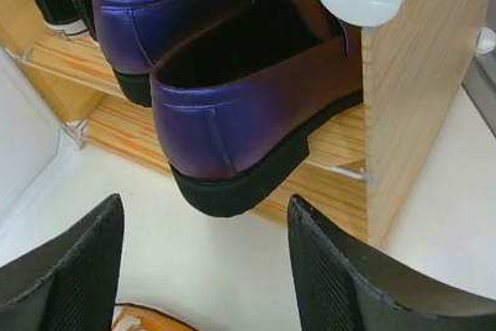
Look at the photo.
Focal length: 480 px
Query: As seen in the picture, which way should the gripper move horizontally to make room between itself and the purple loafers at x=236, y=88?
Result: left
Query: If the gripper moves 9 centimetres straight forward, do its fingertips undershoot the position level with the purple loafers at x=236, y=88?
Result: yes
